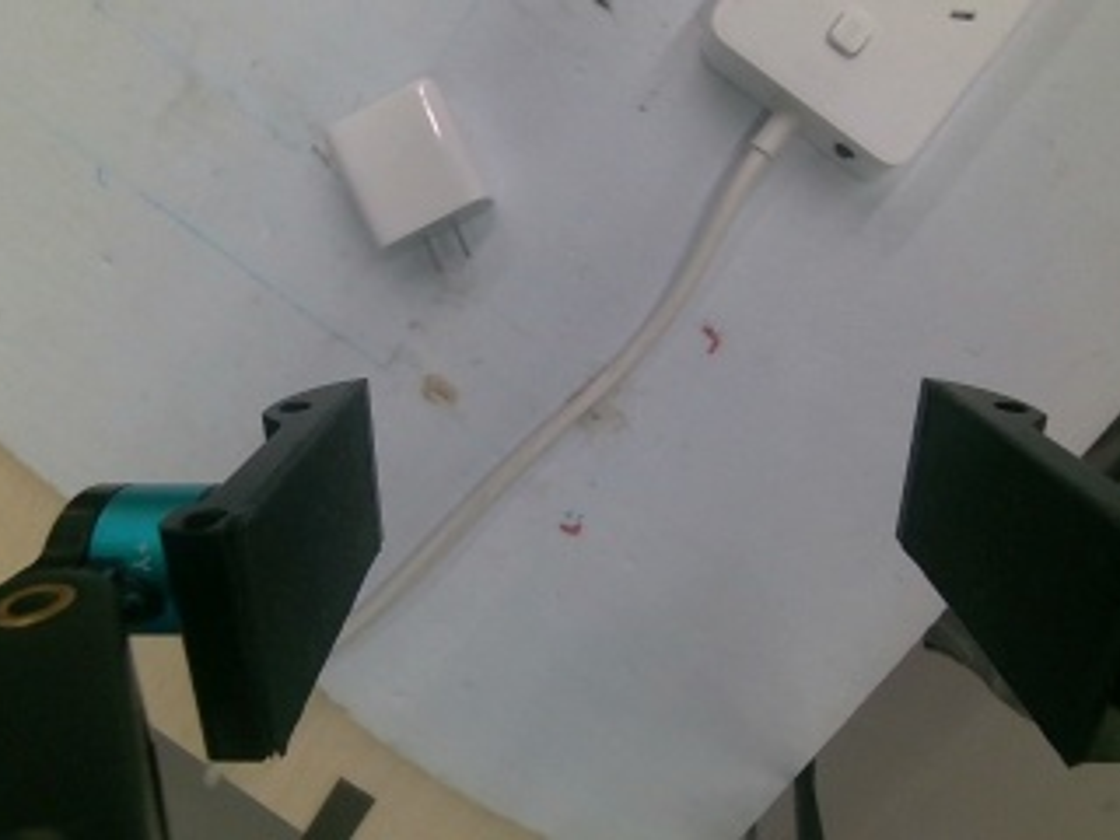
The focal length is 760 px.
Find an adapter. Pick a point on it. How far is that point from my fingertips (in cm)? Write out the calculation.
Where the fingertips would meet: pixel (639, 470), depth ≈ 11.4 cm
Adapter: pixel (411, 162), depth ≈ 27.6 cm
Forward = object depth − fingertip depth = 27.6 − 11.4 = 16.2 cm
Right of the fingertips ≈ -6.9 cm
Down from the fingertips ≈ -10.1 cm
Total distance = √(forward² + right² + down²) = √(16.2² + (-6.9)² + (-10.1)²) = 20.3 cm
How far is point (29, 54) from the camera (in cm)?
30.4
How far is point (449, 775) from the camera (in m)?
0.338
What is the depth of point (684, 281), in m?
0.298
